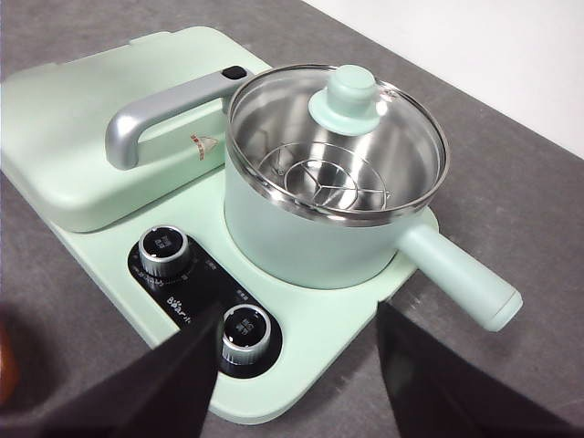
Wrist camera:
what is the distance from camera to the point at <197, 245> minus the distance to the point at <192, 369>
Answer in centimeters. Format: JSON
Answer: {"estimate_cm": 22.1}
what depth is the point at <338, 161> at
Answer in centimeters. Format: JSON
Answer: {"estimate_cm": 35.0}
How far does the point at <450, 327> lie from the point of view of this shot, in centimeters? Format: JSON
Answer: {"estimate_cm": 37.3}
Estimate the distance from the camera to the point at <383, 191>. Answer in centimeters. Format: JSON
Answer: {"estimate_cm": 33.7}
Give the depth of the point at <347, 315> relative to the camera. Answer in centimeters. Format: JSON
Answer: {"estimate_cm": 30.1}
